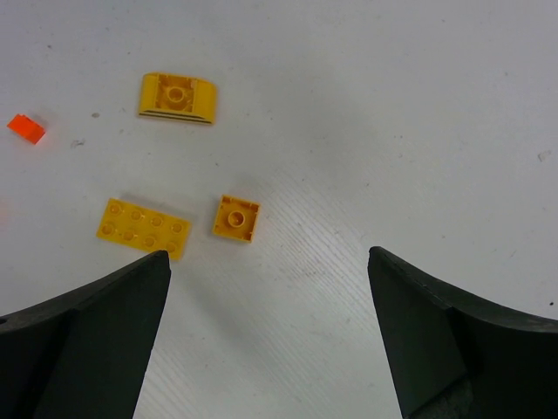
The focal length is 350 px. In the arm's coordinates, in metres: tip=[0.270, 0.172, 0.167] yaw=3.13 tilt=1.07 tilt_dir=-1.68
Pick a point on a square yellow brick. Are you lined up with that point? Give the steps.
Square yellow brick: at (237, 214)
Where the gripper would land if it went straight down: (244, 267)
Offset right in the picture ≈ -0.007 m
Offset up in the picture ≈ 0.041 m
Picture right, in the arm's axes = (cos(yaw), sin(yaw)) = (cos(3.13), sin(3.13)) = (-1.000, 0.012)
Picture up, in the arm's axes = (-sin(yaw), cos(yaw)) = (-0.012, -1.000)
Move = offset right × picture right + offset up × picture up = -0.007 × (-1.000, 0.012) + 0.041 × (-0.012, -1.000) = (0.007, -0.041) m
Target = tip + move = (0.270, 0.172) + (0.007, -0.041) = (0.277, 0.131) m
Distance to move = √(0.007² + (-0.041)²) = 0.042 m
Lined up (within 0.02 m)? 0.042 ≥ 0.02, so no
